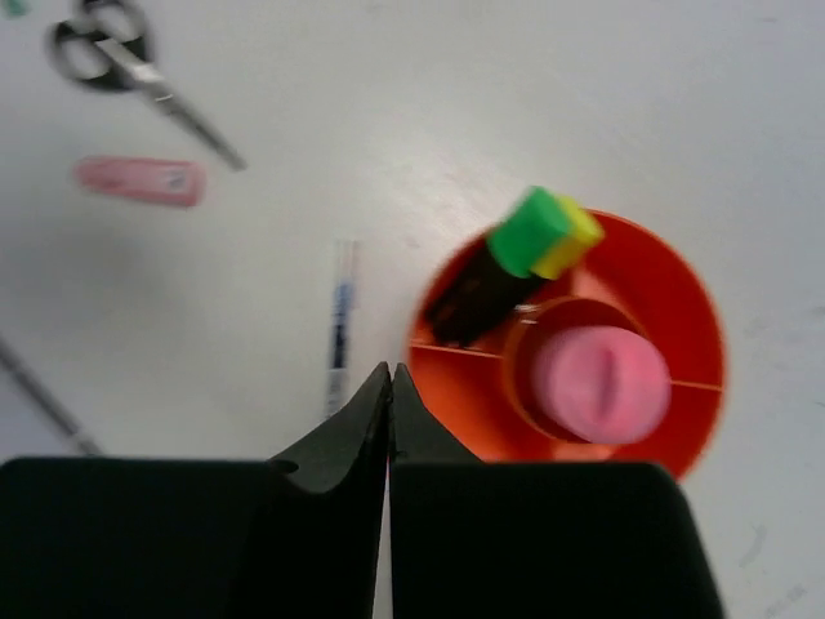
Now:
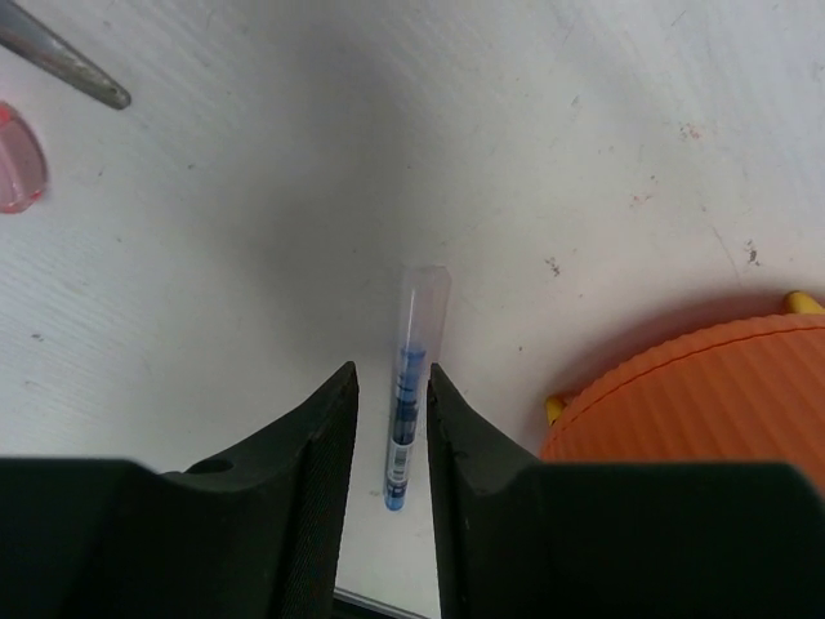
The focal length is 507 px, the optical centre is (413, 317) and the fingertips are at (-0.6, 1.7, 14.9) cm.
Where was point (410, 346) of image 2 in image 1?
[341, 285]
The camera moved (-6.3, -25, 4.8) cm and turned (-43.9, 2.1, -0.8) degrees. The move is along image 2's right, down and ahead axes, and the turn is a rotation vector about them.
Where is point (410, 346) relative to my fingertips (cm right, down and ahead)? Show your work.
Same point in image 1: (341, 285)
Lens distortion: small
Without the rotation = (341, 285) rotated by (43.9, -2.1, 0.8) degrees = (286, -241)
Shift in y = -241 − 346 = -587 px
Pixels from centre = -241 − 317 = -558 px
Depth = (focal length × move down − pixels from centre × move ahead) ÷ shift = (507 × (-25) − (-558) × 4.8) ÷ (-587) = (-12675 − (-2678.4)) ÷ (-587) = -9996.6 ÷ (-587) = 17.0 cm
Right of the camera = (x − centre x) × depth ÷ focal length = (410 − 413) × 17.0 ÷ 507 = -0.1 cm
Down from the camera = (y − centre y) × depth ÷ focal length = (346 − 317) × 17.0 ÷ 507 = 1.0 cm
From the fingertips = (right, down, depth) − fingertips = (-0.1, 1.0, 17.0) − (-0.6, 1.7, 14.9) = (0.5, -0.7, 2.1) cm
Is that point where the fingertips would close? no
